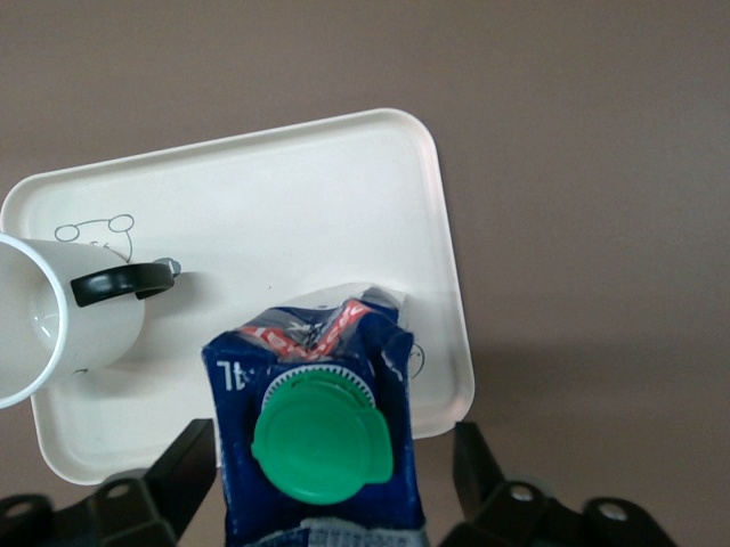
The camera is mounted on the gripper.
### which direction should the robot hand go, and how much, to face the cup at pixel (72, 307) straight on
0.147 m to the left and 0.034 m up.

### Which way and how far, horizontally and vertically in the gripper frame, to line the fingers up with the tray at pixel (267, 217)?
It's 0.058 m to the left and 0.083 m up in the gripper's frame.

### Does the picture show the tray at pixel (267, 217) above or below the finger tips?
The tray at pixel (267, 217) appears above the finger tips in the picture.

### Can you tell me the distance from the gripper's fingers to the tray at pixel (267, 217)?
I estimate 0.186 m.

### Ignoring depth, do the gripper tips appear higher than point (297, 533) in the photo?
Yes.

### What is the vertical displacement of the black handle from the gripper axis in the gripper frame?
Approximately 0.046 m up.

